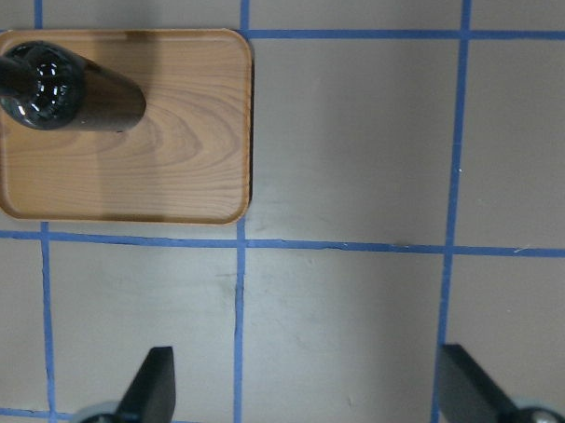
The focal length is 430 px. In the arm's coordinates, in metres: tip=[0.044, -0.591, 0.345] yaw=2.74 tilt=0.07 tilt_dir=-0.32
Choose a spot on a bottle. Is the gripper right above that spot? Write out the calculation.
Bottle: pixel (48, 87)
Spot straight below the gripper: (301, 216)
Offset right in the image ≈ -0.199 m
Offset up in the image ≈ 0.127 m
Image right, in the arm's axes = (cos(yaw), sin(yaw)) = (cos(2.74), sin(2.74)) = (-0.920, 0.391)
Image up, in the arm's axes = (-sin(yaw), cos(yaw)) = (-0.391, -0.920)
Move = offset right × image right + offset up × image up = -0.199 × (-0.920, 0.391) + 0.127 × (-0.391, -0.920) = (0.133, -0.195) m
New position = tip + move = (0.044, -0.591) + (0.133, -0.195) = (0.177, -0.786) m
Distance to move = √(0.133² + (-0.195)²) = 0.236 m
Lined up (within 0.02 m)? 0.236 ≥ 0.02, so no
